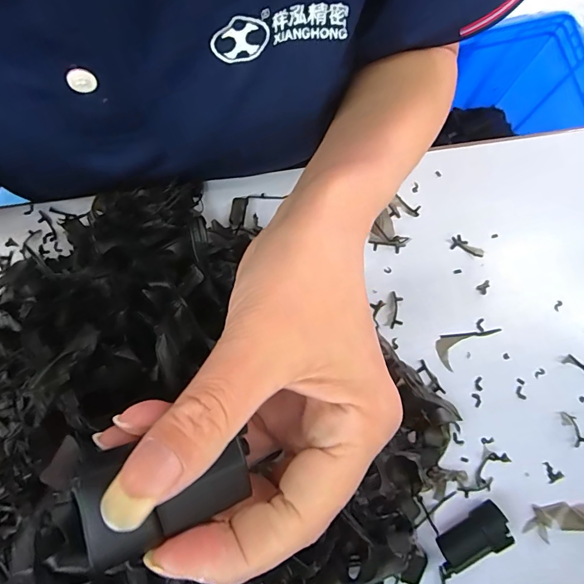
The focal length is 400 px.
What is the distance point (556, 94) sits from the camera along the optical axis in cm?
86.7

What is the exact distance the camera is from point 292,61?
20.3 cm

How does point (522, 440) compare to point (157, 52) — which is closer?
point (157, 52)

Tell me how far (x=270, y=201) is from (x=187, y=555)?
0.749 feet

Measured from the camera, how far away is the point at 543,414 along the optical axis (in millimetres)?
268

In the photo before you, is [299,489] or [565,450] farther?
[565,450]

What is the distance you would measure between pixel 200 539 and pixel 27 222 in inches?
10.53

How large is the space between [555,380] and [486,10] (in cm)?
23.0

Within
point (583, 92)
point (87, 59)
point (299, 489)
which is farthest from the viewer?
point (583, 92)

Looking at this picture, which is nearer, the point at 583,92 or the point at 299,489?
the point at 299,489

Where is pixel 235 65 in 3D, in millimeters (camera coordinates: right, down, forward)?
(-27, -109, 193)

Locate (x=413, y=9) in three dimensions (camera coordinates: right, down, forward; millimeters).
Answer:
(63, -148, 211)

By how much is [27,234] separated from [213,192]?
0.134 m

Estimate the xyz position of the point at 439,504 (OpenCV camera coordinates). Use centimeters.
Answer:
(9.2, 13.2, 25.4)

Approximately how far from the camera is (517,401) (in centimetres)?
27.0

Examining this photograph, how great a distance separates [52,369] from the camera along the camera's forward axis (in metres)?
0.184

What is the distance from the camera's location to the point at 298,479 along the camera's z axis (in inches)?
4.59

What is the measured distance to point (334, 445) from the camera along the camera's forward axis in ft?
0.394

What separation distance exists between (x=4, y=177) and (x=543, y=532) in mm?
408

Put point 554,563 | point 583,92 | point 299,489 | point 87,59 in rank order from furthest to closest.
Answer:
point 583,92, point 554,563, point 87,59, point 299,489

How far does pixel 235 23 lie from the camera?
17.7 centimetres

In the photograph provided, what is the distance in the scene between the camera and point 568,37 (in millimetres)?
808
